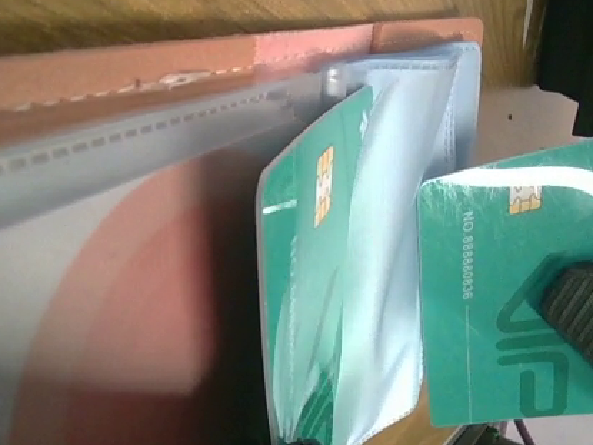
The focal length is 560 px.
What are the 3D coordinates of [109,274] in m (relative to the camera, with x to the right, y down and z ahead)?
(-0.021, 0.006, 0.063)

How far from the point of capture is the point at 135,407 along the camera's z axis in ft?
0.232

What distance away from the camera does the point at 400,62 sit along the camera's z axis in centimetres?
11.3

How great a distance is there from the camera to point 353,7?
4.11 inches

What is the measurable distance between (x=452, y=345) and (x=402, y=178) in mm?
61

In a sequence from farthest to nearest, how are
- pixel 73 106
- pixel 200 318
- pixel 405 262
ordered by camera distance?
pixel 405 262 → pixel 200 318 → pixel 73 106

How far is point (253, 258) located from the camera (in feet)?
0.290

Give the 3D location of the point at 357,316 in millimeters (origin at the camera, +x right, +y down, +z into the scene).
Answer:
(14, 21, 123)

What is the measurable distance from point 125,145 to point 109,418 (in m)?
0.033

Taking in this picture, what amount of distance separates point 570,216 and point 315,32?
0.090m

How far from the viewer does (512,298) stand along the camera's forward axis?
0.156m

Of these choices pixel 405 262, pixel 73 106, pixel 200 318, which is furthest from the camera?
pixel 405 262

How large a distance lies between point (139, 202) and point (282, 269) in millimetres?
25

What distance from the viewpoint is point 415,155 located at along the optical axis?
0.429ft

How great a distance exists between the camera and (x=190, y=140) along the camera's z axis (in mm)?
70

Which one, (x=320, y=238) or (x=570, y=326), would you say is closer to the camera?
(x=320, y=238)

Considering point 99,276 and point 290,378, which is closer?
point 99,276

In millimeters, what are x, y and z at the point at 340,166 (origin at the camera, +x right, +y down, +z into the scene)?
(7, -9, 95)

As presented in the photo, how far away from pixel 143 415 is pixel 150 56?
45mm

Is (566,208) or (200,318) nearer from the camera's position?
(200,318)

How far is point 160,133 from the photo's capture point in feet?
0.215

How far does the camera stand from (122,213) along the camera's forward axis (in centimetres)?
6.3

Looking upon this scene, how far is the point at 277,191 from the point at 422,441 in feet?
0.717
